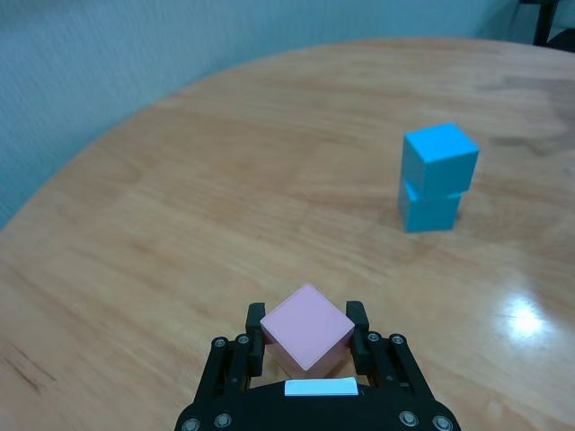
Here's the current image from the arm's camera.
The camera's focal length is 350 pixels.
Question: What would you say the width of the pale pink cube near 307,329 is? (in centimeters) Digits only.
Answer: 3.6

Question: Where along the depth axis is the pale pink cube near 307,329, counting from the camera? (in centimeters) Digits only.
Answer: 15.4

